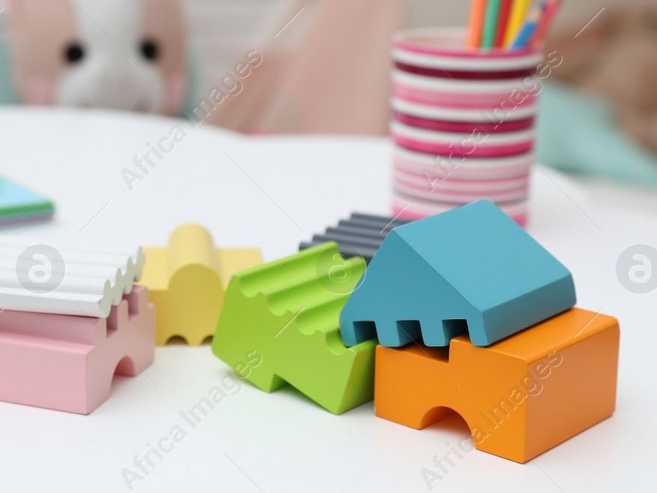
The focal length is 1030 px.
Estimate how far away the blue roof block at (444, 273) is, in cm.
47.5
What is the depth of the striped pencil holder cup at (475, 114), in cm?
76.5
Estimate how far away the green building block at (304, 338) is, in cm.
51.7
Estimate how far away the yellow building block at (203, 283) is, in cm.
57.6
